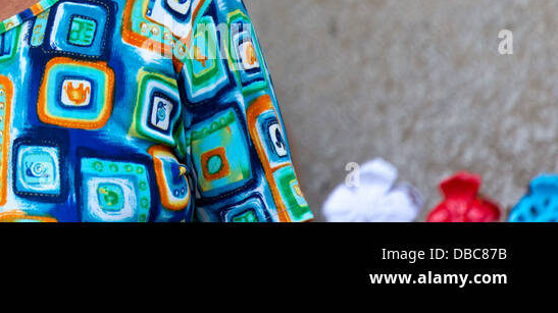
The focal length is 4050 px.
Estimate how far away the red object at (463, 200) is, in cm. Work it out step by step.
Edge pixels: (427, 215), (501, 215)
Real size: about 5.7 cm
Apparent size = 501 - 427 = 74 px
Depth = focal length * real size / apparent size = 4050 * 5.7 / 74 = 312.0 cm
